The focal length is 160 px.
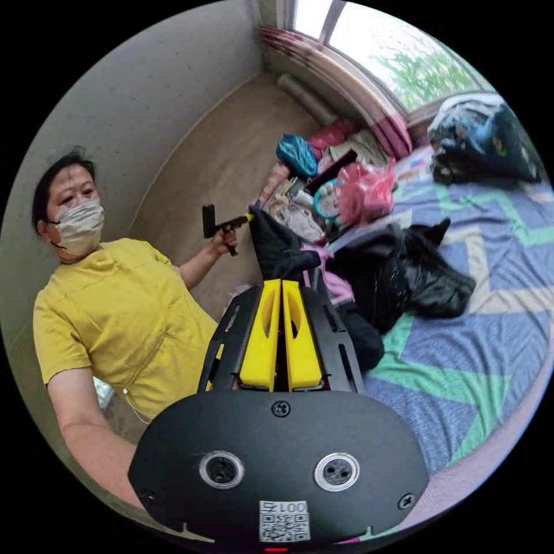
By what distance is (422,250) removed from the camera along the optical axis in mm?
295

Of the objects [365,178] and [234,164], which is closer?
[365,178]

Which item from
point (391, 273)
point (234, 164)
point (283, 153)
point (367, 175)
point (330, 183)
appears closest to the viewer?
point (391, 273)

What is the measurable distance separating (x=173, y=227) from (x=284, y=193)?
5.761ft

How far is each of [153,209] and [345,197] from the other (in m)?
2.703

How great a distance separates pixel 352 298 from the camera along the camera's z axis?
343 mm

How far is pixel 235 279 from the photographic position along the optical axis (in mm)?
2410

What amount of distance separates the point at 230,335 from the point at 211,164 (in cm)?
244.2

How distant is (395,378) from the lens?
0.215 meters

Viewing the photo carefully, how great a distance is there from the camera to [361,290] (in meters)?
0.354

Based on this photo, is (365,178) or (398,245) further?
(365,178)

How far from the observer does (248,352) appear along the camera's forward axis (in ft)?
0.225

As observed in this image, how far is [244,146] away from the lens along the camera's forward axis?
1.600m

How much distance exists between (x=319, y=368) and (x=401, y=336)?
1.018 feet

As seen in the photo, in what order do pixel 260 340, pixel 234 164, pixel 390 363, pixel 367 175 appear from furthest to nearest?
pixel 234 164, pixel 367 175, pixel 390 363, pixel 260 340

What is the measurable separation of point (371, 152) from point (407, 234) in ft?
4.871

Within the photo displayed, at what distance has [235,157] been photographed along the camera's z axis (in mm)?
1666

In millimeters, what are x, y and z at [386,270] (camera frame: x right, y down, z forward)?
(248, -30, 326)

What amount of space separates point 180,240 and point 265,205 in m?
1.497

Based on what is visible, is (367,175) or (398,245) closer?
(398,245)

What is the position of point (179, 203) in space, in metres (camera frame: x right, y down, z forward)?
(-1.454, -1.152, 1.924)

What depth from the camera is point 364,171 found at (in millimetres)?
598

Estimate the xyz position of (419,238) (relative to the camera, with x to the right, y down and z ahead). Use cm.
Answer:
(35.5, -11.4, 30.8)
